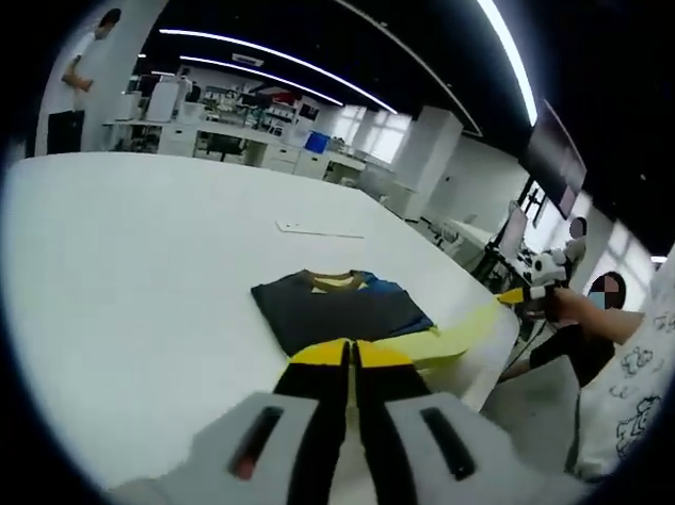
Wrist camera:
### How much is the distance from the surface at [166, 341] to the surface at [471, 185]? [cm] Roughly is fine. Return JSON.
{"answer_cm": 553}

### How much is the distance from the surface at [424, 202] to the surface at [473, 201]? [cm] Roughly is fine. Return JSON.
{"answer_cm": 121}

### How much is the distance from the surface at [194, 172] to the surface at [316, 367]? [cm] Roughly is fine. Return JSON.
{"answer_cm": 86}

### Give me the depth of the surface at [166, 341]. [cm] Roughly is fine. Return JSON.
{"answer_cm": 20}

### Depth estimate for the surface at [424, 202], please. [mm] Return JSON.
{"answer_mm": 4533}

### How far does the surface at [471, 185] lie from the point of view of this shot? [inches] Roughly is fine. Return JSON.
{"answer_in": 171}

